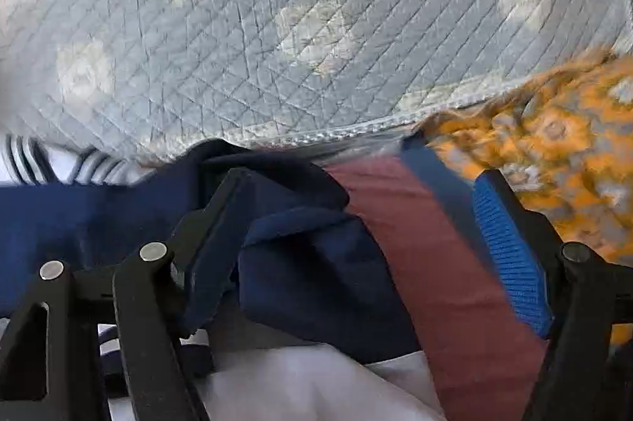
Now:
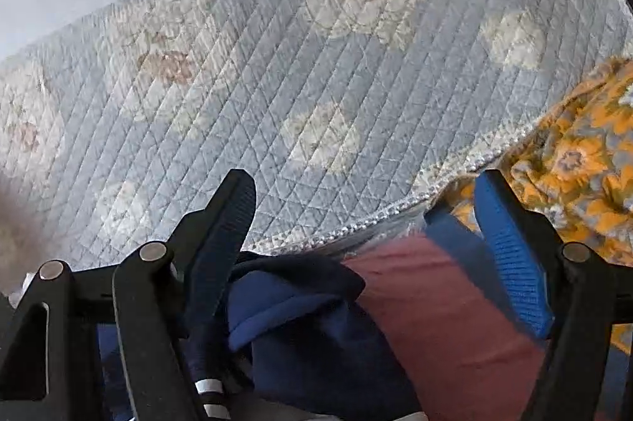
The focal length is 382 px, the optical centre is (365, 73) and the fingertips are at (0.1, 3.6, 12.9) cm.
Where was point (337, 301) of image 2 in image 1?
[342, 220]
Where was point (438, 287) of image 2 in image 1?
[416, 219]
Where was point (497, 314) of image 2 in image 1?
[474, 260]
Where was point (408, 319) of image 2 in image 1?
[390, 247]
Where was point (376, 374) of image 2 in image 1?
[376, 306]
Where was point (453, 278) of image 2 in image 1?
[431, 213]
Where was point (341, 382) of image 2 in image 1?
[338, 309]
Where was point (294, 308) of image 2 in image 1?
[296, 221]
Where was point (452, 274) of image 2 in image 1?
[430, 209]
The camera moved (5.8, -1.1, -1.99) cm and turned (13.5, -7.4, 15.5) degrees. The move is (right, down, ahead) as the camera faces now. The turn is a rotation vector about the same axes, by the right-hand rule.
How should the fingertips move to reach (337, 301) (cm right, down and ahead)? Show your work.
In image 1: (342, 220)
Lens distortion: significant, but it mostly cancels in the depth
Without the rotation = (342, 220) rotated by (-13.5, 7.4, -15.5) degrees = (450, 331)
Shift in x = 450 - 337 = 113 px
Pixels from centre = 450 - 365 = 85 px
Depth = (focal length * move right - pixels from centre * move ahead) / shift = (382 * 5.8 - 85 * (-1.99)) / 113 = (2215.6 - (-169.15)) / 113 = 2384.75 / 113 = 21.1 cm
Right of the camera: about -1.8 cm
Down from the camera: about 14.5 cm
From the fingertips = (right, down, depth) - fingertips = (-1.8, 14.5, 21.1) - (0.1, 3.6, 12.9) = (-1.9, 10.9, 8.2) cm
Between the fingers? no
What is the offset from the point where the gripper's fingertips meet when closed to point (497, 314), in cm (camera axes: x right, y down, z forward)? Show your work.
In image 1: (474, 260)
Lens distortion: significant, but it mostly cancels in the depth
Without the rotation = (474, 260) rotated by (-13.5, 7.4, -15.5) degrees = (623, 350)
Shift in x = 623 - 497 = 126 px
Pixels from centre = 623 - 365 = 258 px
Depth = (focal length * move right - pixels from centre * move ahead) / shift = (382 * 5.8 - 258 * (-1.99)) / 126 = (2215.6 - (-513.42)) / 126 = 2729.02 / 126 = 21.7 cm
Right of the camera: about 9.3 cm
Down from the camera: about 16.9 cm
From the fingertips = (right, down, depth) - fingertips = (9.3, 16.9, 21.7) - (0.1, 3.6, 12.9) = (9.2, 13.3, 8.8) cm
Between the fingers? no
